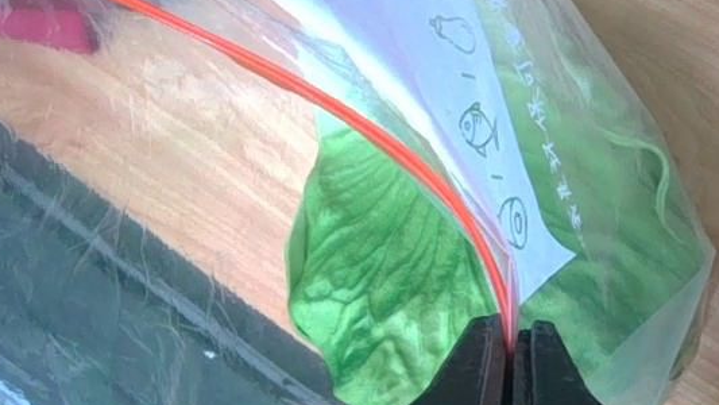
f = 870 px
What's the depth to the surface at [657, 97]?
29.8 cm.

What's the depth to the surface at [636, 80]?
30.1 cm.

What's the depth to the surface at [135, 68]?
43.5 cm.

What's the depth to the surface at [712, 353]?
31.0 cm.

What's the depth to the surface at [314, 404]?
43.4 cm.

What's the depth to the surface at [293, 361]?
43.2 cm.

